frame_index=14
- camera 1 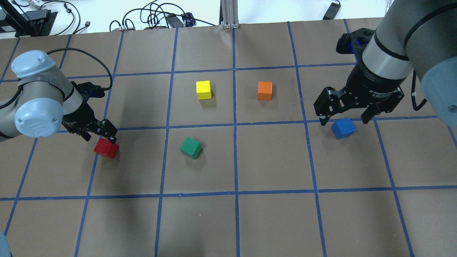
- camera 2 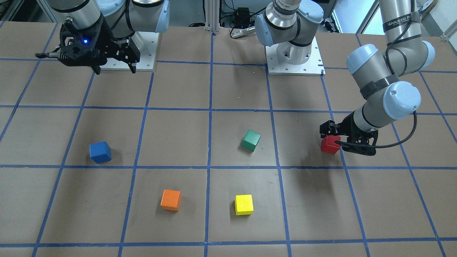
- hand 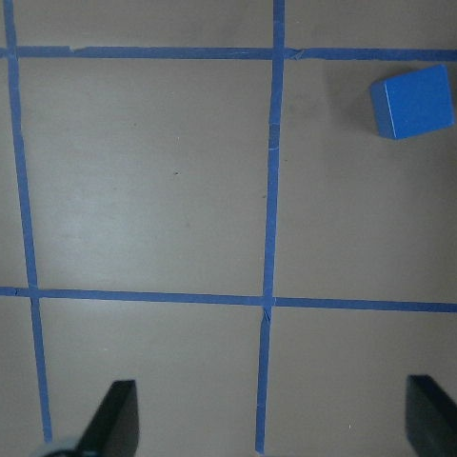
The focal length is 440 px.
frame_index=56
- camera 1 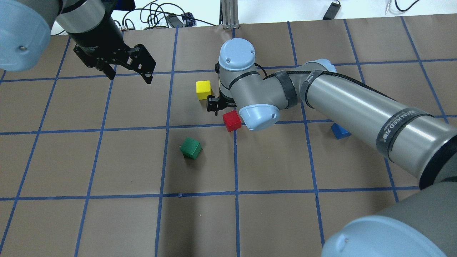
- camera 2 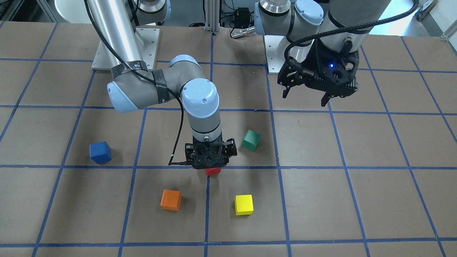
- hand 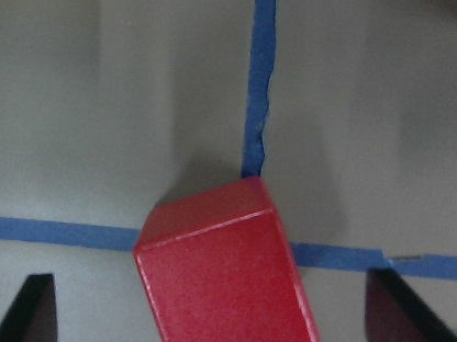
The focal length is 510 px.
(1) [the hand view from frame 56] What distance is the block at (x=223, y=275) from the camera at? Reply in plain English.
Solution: Around 0.165 m.
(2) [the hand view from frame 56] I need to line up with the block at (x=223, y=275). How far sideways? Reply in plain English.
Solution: Around 0.006 m right.
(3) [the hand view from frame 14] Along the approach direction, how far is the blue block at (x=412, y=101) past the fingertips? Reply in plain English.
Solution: 0.209 m in the pointing direction.
